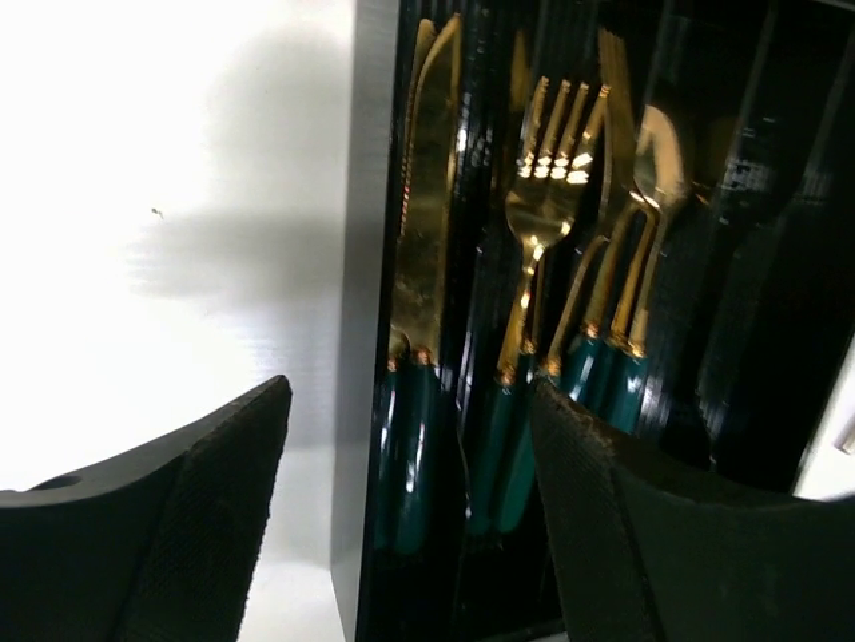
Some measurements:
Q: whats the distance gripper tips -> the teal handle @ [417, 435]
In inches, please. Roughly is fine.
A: 2 inches in a straight line.
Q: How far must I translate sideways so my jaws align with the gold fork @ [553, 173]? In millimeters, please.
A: About 44 millimeters to the right, I think.
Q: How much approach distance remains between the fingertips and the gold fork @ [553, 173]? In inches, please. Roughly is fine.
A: 2 inches.
